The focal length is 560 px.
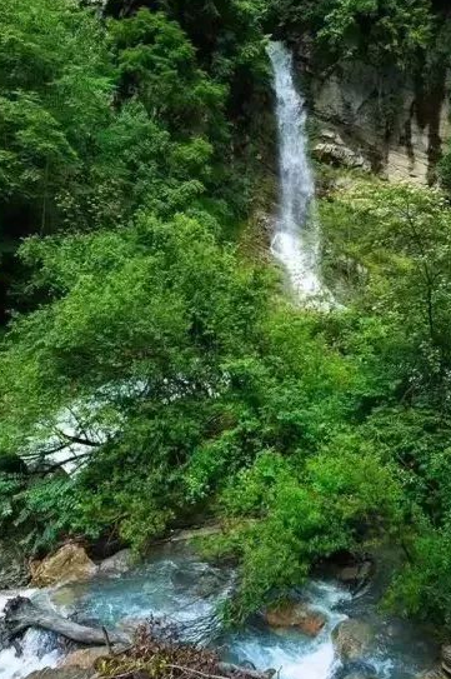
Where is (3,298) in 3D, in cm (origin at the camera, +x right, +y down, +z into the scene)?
(-565, -108, 1520)

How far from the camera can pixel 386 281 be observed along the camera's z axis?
8.21 m

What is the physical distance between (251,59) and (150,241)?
12140 mm

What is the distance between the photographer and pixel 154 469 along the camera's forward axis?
28.0ft

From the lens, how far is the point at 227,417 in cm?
894

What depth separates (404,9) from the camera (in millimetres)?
20588

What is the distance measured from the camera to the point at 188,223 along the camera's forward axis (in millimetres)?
10529

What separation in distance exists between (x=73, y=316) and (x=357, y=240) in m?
4.42

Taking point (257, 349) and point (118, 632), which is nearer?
point (118, 632)

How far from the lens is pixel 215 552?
7459 mm

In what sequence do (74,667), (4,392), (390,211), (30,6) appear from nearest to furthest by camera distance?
(74,667)
(390,211)
(4,392)
(30,6)

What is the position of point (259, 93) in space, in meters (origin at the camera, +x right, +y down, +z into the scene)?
(1.43, -10.03, 22.69)

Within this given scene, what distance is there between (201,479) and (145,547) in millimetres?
1255

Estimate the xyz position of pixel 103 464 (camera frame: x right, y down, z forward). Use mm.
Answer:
(-1790, 1859, 8727)

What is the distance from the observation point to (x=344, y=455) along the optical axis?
730cm

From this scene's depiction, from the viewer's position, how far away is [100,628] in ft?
22.0

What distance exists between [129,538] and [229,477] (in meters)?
1.57

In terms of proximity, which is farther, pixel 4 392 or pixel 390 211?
pixel 4 392

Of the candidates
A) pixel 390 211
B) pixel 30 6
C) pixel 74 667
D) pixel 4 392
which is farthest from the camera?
pixel 30 6

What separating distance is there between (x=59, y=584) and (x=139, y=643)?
77.6 inches

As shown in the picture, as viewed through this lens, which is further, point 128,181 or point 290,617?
point 128,181

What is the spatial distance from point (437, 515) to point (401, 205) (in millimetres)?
4103

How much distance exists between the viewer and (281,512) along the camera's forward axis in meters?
7.04
